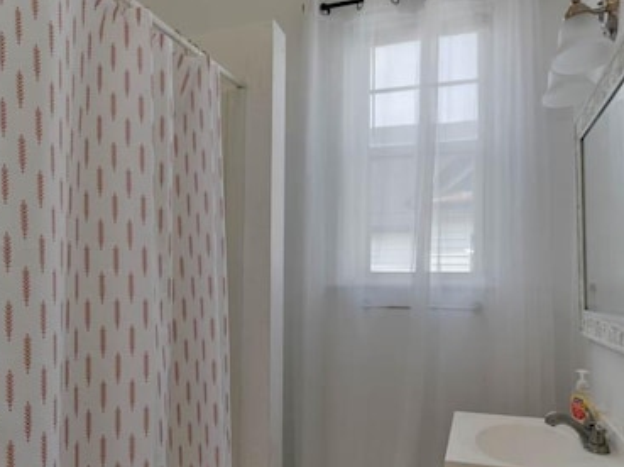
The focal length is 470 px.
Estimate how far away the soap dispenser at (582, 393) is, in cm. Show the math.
Opposite edges: (576, 370), (584, 423)
Real size ≈ 15.4 cm
Apparent size = √((584 − 576)² + (423 − 370)²) = 54 px
Distance = focal length × real size / apparent size = 470 × 15.4 / 54 = 134.0 cm
